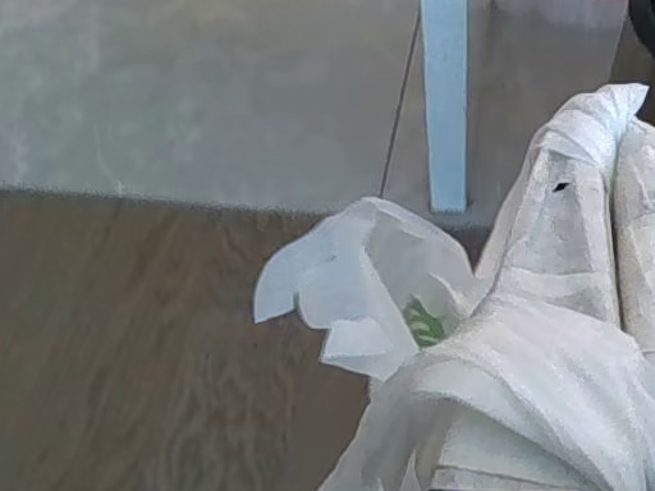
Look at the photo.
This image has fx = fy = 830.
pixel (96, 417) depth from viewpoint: 0.892 m
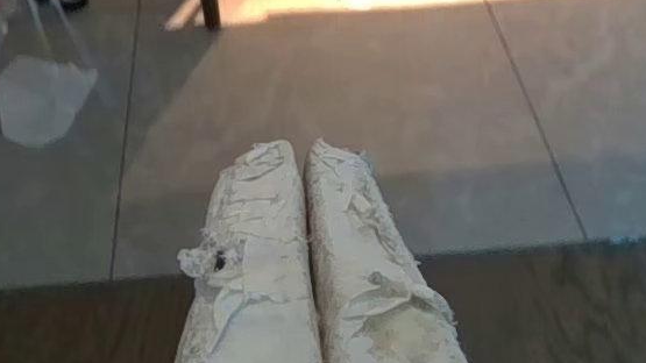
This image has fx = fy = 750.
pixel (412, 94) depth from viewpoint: 1.176 m
